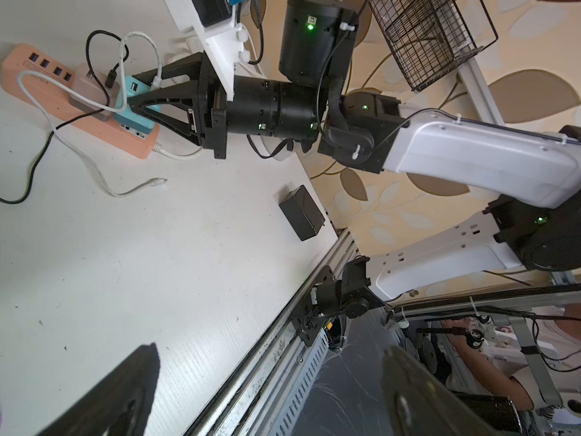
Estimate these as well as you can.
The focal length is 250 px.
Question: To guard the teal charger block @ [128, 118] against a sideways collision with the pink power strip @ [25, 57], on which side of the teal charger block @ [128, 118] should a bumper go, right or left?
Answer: left

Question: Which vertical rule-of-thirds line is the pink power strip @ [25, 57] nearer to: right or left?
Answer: left

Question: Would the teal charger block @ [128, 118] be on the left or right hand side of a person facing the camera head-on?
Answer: right

